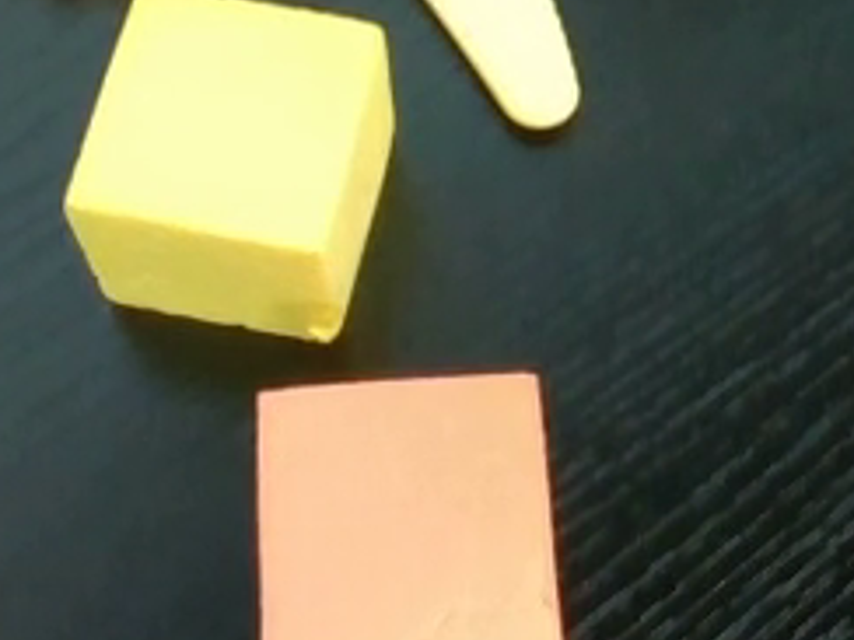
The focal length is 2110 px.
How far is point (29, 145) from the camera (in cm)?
31.8
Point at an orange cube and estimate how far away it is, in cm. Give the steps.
Location: (407, 582)
Edges: (260, 564), (550, 546)
Size in the image = √((550 − 260)² + (564 − 546)²) = 291 px
Real size ≈ 3.4 cm
Distance from the camera = focal length × real size / size in the image = 2110 × 3.4 / 291 = 24.7 cm
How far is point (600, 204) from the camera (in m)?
0.311
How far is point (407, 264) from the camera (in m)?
0.307
